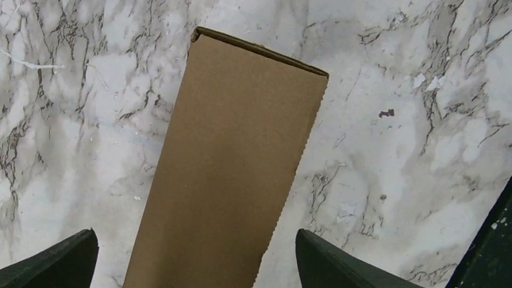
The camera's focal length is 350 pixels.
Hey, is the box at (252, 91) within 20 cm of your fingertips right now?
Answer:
Yes
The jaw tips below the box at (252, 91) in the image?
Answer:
Yes
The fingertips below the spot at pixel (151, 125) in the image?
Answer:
Yes
